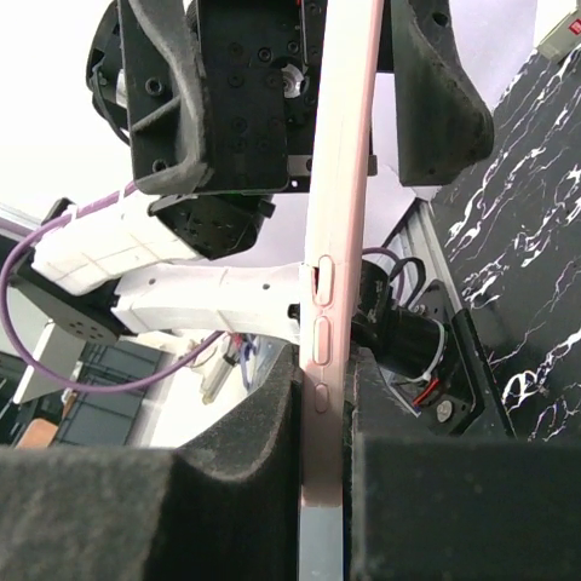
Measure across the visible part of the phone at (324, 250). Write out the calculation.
True span ≈ 1.2 cm
Edges: (305, 249), (360, 254)
Span in pixels = √((360 − 305)² + (254 − 249)²) = 55 px
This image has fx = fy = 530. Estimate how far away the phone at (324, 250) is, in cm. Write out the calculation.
Depth = focal length × true span / span in pixels = 530 × 1.2 / 55 = 11.6 cm
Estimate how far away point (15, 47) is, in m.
0.613
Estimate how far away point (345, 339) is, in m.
0.122
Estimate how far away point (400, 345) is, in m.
0.481
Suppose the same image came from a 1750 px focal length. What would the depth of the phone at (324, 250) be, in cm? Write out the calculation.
Depth = focal length × true span / span in pixels = 1750 × 1.2 / 55 = 38.2 cm
